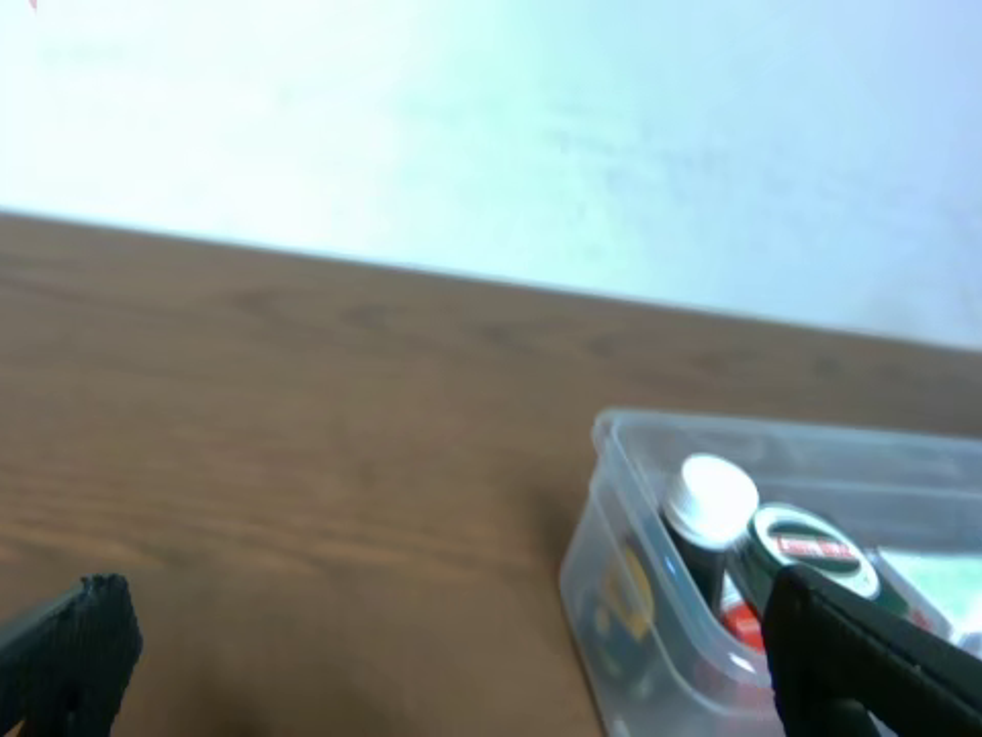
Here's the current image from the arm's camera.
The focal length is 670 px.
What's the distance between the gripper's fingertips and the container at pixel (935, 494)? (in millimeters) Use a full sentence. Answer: The distance from the fingertips to the container at pixel (935, 494) is 388 millimeters.
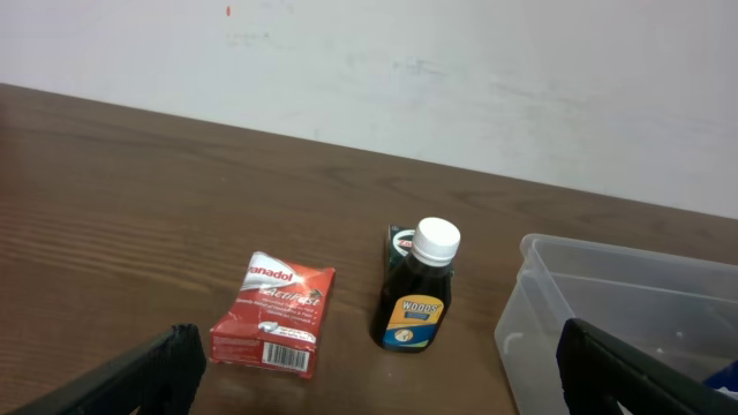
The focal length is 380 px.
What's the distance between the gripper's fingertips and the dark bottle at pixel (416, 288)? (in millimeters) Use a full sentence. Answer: The distance from the fingertips to the dark bottle at pixel (416, 288) is 168 millimeters.
